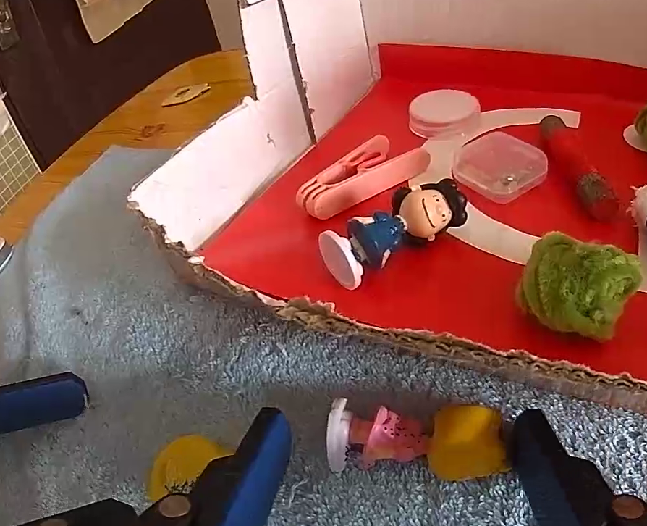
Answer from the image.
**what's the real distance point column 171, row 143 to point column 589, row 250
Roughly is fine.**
Close to 31 cm.

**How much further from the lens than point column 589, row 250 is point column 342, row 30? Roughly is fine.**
The gap is 15 cm.

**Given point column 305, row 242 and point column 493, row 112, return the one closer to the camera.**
Point column 305, row 242.

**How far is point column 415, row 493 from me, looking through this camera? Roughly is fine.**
It's 11 cm away.

